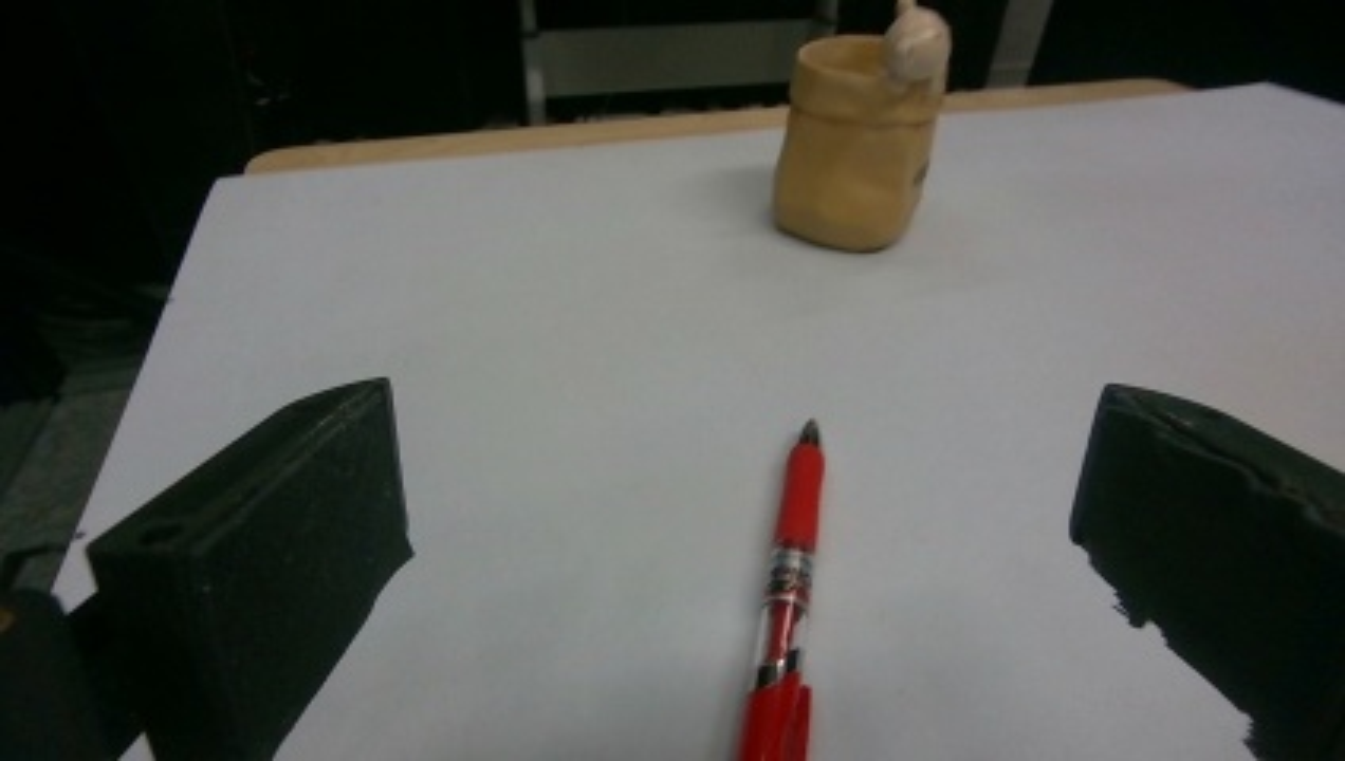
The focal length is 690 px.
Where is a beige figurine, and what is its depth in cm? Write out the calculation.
Position in the image: (867, 87)
Opposite edges: (792, 107), (932, 137)
Size in the image = sqrt((932 - 792)**2 + (137 - 107)**2) = 143 px
Physical size ~ 6.4 cm
Depth = focal length * physical size / size in the image = 690 * 6.4 / 143 = 30.9 cm
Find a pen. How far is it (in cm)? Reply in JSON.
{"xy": [781, 695], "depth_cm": 15.4}
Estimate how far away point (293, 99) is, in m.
1.620
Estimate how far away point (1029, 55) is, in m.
2.607
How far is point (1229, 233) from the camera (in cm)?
36.3
